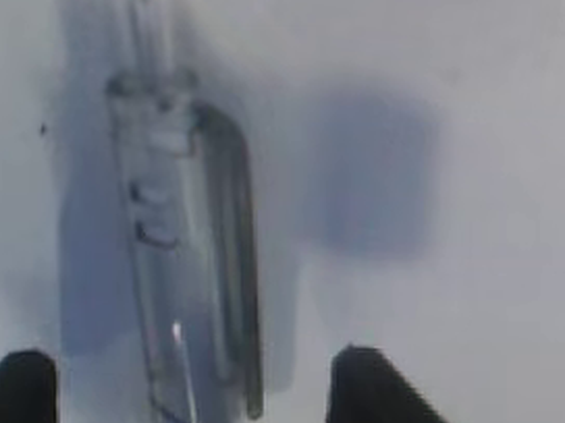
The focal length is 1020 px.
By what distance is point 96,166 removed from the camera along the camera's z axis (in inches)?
4.73

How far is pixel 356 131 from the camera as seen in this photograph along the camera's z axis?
0.123 m

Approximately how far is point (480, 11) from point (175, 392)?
58 mm

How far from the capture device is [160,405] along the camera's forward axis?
12.6 cm

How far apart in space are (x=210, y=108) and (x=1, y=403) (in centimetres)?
3.9

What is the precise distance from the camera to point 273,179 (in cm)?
12.3

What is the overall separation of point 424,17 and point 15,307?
6.1 centimetres

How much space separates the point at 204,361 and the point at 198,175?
0.024 m

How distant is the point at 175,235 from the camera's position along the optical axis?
0.378 ft

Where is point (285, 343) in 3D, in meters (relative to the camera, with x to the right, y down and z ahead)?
(0.000, 0.017, 0.132)

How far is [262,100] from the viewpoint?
4.70 inches

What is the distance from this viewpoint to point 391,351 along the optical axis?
0.444 feet

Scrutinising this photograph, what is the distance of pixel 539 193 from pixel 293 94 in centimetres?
3.3

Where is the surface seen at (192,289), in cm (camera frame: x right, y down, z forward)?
(-1.0, 0.9, 11.9)

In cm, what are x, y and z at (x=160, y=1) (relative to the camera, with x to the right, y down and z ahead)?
(-1.3, -2.3, 11.2)

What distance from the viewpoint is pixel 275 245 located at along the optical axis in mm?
127

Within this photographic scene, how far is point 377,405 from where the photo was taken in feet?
0.343
